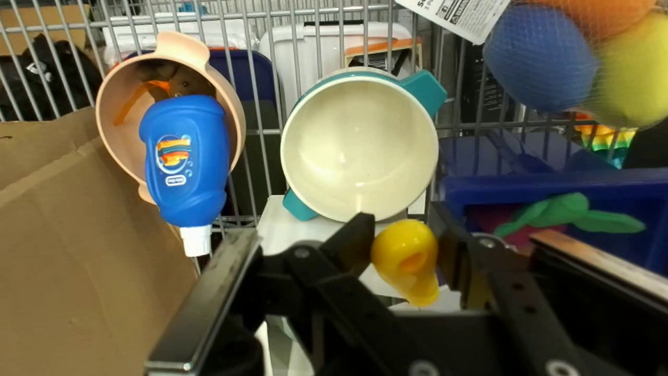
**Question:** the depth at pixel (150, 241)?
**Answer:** The camera sees pixel (150, 241) at a depth of 389 mm.

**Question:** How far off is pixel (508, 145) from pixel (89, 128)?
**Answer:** As the crow flies, pixel (89, 128) to pixel (508, 145) is 361 mm.

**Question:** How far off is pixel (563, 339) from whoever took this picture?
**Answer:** From the lens, pixel (563, 339) is about 76 mm away.

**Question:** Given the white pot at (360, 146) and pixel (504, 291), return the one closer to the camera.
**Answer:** Between the white pot at (360, 146) and pixel (504, 291), the one more in the foreground is pixel (504, 291).

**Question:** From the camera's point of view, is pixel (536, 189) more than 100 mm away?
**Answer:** yes

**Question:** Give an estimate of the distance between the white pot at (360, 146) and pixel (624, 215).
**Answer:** Pixel (624, 215) lies at a distance from the white pot at (360, 146) of about 191 mm.

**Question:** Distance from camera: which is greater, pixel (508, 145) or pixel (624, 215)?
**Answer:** Comparing pixel (624, 215) and pixel (508, 145), the more distant object is pixel (508, 145).

